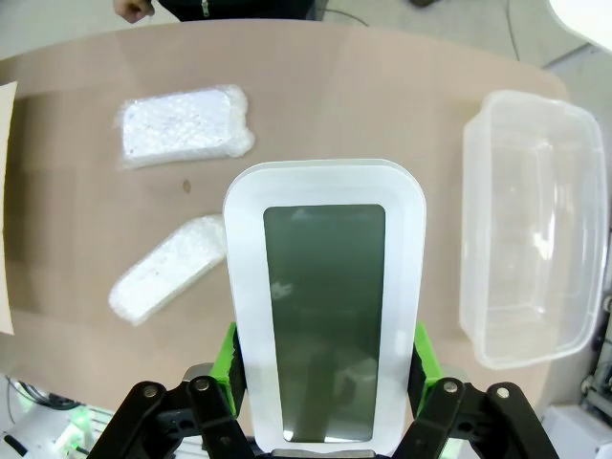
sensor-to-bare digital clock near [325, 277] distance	0.11 m
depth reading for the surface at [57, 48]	0.40 m
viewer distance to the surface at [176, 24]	0.41 m
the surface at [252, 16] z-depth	0.48 m
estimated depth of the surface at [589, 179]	0.36 m
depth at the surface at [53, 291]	0.43 m
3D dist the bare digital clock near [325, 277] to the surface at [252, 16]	0.53 m
